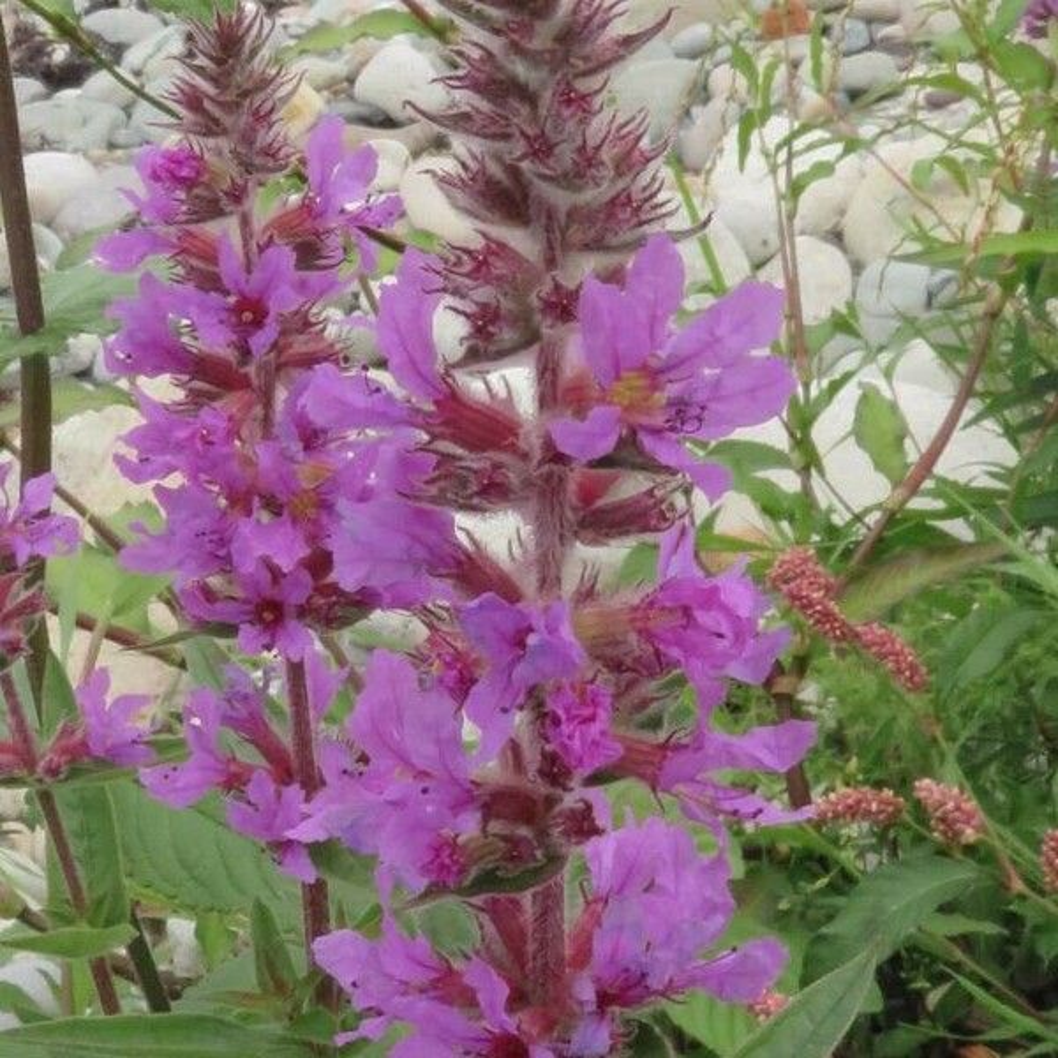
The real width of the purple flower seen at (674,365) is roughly 0.024 m.
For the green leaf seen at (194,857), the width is 0.015 m.
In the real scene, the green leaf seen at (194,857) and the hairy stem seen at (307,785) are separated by 0.050 m, point to point.
